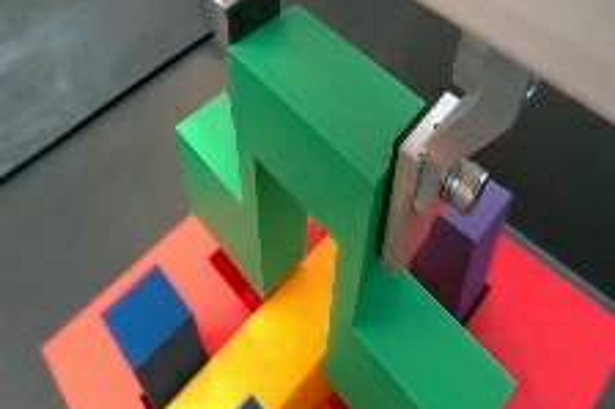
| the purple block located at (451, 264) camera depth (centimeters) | 20.5 |
